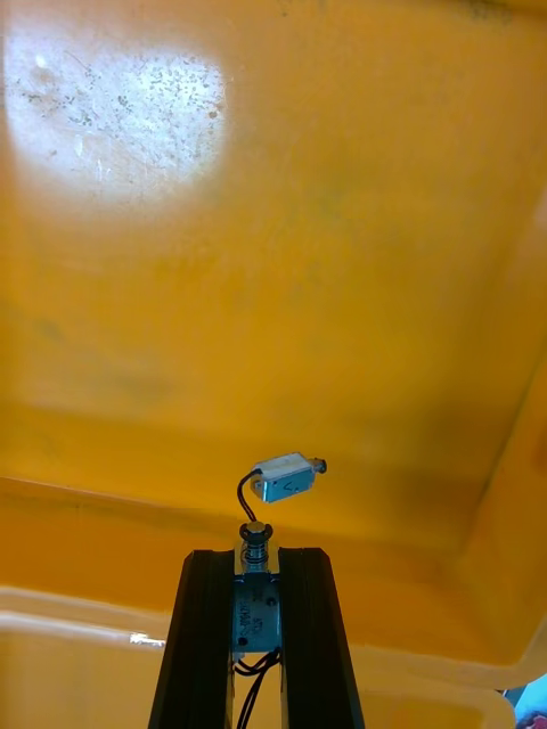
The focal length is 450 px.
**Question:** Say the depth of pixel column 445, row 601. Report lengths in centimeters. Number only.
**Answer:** 23.9

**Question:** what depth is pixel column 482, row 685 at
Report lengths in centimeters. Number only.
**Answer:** 21.3

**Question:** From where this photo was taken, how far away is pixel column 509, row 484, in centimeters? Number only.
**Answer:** 23.6

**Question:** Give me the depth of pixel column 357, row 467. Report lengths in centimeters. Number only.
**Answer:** 25.2

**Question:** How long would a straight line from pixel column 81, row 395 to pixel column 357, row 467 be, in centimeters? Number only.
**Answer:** 15.7

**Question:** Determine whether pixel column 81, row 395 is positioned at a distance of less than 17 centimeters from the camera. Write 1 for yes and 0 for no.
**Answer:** 0

